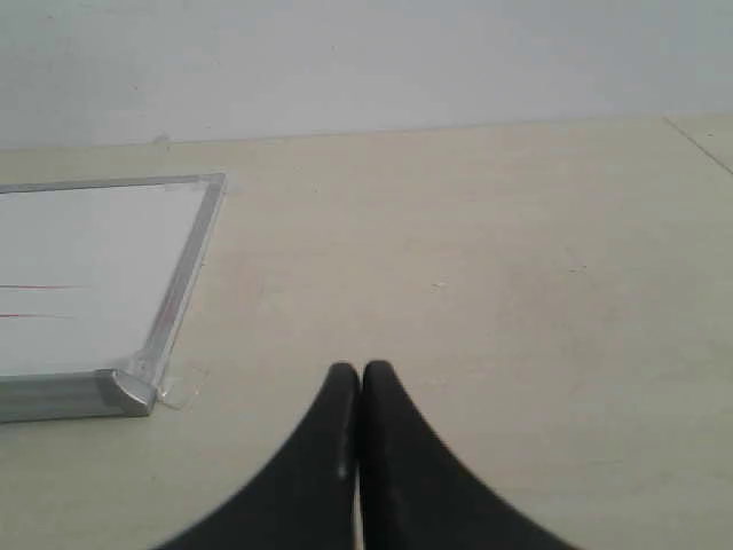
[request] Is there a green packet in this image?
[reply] No.
[request] Camera-to-pixel (x=674, y=30) range?
[reply] About 61.0 cm.
[request] Calculate the distance from the whiteboard at (x=93, y=276) to pixel (x=30, y=277).
[reply] About 5.0 cm.
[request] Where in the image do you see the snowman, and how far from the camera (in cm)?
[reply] Not in view.
[request] Report the depth value at pixel (x=175, y=115).
[reply] About 66.1 cm.
